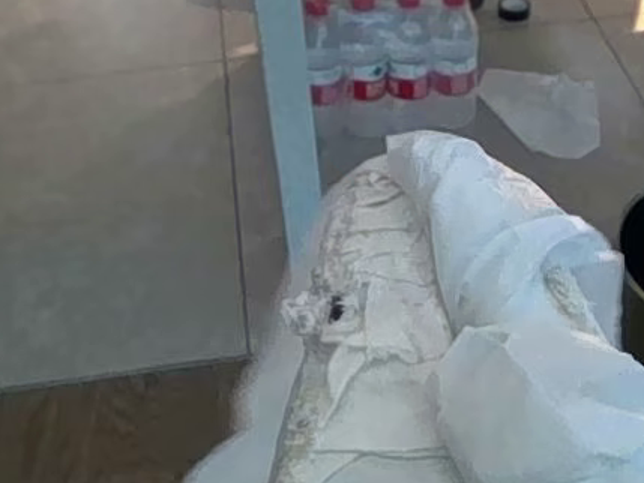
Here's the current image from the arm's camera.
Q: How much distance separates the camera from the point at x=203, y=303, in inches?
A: Approximately 46.5 in.
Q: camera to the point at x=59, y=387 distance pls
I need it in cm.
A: 110.5 cm, roughly.
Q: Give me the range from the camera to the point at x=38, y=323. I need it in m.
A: It's 1.175 m away.
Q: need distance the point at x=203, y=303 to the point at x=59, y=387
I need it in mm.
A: About 193 mm, straight-line.
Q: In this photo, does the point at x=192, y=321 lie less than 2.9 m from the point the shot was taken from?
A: Yep.
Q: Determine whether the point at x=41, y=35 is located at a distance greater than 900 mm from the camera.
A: Yep.
